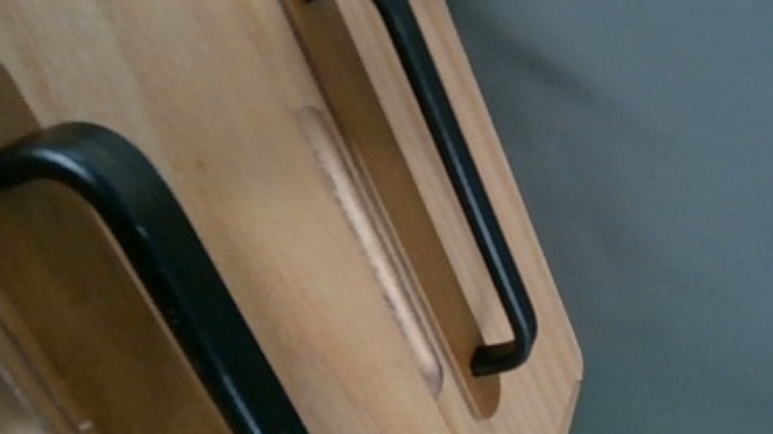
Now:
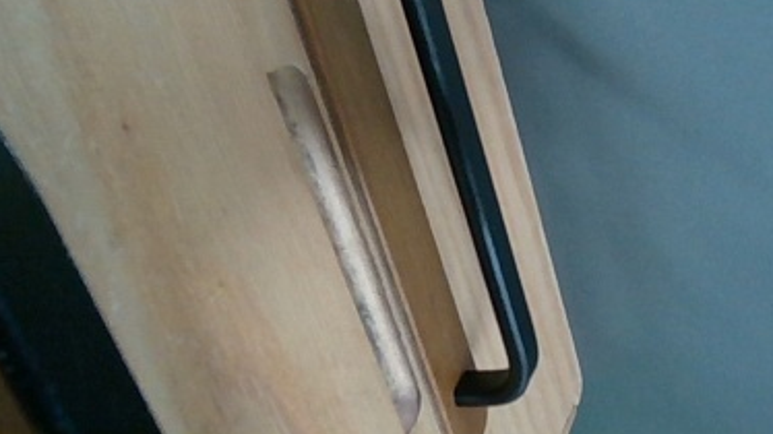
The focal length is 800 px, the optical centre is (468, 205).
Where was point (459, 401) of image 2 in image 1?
[475, 372]
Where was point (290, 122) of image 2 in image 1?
[314, 150]
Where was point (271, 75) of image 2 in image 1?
[296, 114]
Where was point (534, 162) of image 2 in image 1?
[517, 167]
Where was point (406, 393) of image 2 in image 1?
[430, 369]
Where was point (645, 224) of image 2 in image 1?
[620, 210]
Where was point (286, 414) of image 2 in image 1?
[338, 380]
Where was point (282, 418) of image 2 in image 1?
[336, 384]
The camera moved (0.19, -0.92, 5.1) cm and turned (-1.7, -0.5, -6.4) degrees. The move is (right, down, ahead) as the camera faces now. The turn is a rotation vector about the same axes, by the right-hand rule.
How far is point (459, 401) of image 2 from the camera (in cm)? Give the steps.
Same point in image 1: (475, 372)
Lens distortion: small
Corrected for the turn = (475, 372) rotated by (1.7, 0.5, 6.4) degrees = (465, 348)
Disparity in y = 348 − 401 = -53 px
Pixels from centre = 348 − 205 = 143 px
Depth = (focal length × move down − pixels from centre × move ahead) ÷ disparity = (800 × (-0.92) − 143 × 5.1) ÷ (-53) = (-736 − 729.3) ÷ (-53) = -1465.3 ÷ (-53) = 27.6 cm
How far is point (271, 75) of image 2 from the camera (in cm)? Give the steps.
Same point in image 1: (296, 114)
Lens distortion: small
Corrected for the turn = (296, 114) rotated by (1.7, 0.5, 6.4) degrees = (315, 72)
Disparity in x = 315 − 271 = 44 px
Pixels from centre = 315 − 468 = -153 px
Depth = (focal length × move right − pixels from centre × move ahead) ÷ disparity = (800 × 0.19 − (-153) × 5.1) ÷ 44 = (152 − (-780.3)) ÷ 44 = 932.3 ÷ 44 = 21.2 cm
